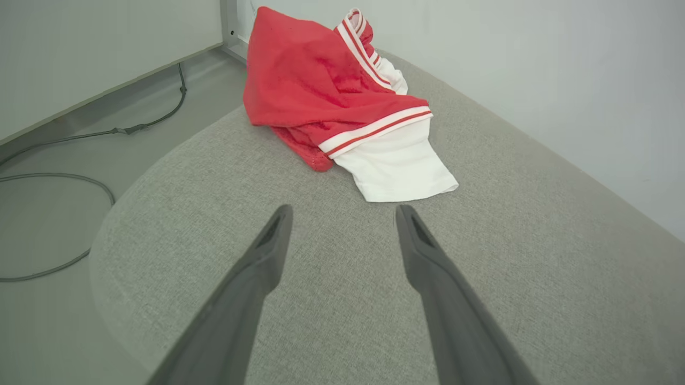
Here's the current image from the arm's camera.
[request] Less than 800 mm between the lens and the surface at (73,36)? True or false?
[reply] True.
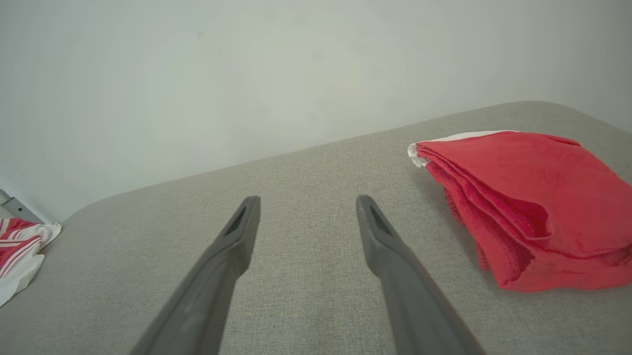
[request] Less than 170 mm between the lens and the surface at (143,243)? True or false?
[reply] False.
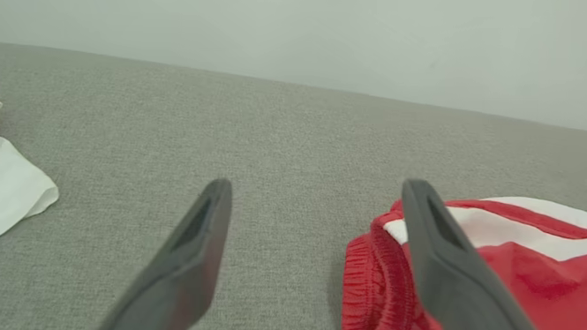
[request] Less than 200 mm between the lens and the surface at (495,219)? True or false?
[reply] False.
